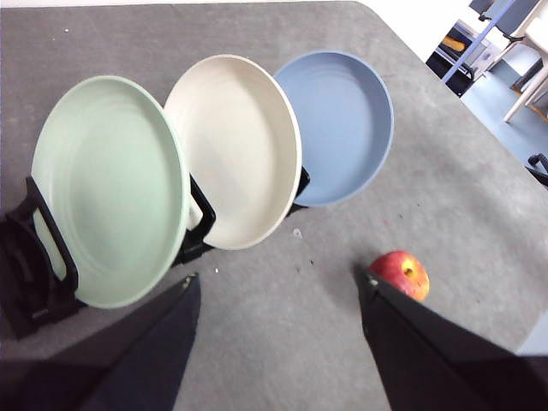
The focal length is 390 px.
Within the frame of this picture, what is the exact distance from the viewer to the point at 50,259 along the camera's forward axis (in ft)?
1.24

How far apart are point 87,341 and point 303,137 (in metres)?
0.46

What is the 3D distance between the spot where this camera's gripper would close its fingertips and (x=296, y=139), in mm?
245

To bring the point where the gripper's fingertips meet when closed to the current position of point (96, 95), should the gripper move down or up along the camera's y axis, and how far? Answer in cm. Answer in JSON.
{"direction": "up", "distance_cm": 12.9}

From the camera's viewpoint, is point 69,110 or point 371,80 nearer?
point 69,110

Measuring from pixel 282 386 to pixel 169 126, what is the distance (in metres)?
0.29

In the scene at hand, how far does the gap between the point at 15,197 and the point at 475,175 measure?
748 mm

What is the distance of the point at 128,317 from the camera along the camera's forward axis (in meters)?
0.10

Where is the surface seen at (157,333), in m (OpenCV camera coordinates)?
(-0.031, 0.032, 0.098)

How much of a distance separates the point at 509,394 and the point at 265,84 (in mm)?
354

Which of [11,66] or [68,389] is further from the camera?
[11,66]

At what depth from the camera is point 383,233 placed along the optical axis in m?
0.59

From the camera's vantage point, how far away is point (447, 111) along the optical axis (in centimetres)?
85.6

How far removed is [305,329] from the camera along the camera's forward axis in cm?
45.2

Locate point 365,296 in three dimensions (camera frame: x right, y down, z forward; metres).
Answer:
(0.028, 0.030, 0.131)

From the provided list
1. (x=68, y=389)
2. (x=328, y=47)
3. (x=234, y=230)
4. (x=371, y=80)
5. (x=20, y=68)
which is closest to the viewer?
(x=68, y=389)

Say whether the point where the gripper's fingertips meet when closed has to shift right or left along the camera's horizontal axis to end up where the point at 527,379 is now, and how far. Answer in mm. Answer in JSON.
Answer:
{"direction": "right", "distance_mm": 37}

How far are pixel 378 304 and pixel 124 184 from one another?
30.8 centimetres

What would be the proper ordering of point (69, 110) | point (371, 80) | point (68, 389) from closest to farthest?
point (68, 389) → point (69, 110) → point (371, 80)

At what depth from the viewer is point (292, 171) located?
36.9 centimetres

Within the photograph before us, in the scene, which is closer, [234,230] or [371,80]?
[234,230]

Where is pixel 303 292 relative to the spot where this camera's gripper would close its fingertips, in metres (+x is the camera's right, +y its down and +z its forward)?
(0.029, 0.080, 0.347)

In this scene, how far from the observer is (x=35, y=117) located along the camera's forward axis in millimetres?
480

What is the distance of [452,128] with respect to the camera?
2.713ft

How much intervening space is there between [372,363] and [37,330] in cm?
35.2

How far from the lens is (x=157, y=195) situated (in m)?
0.35

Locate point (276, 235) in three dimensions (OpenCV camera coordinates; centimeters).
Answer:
(-0.5, 3.9, 51.2)
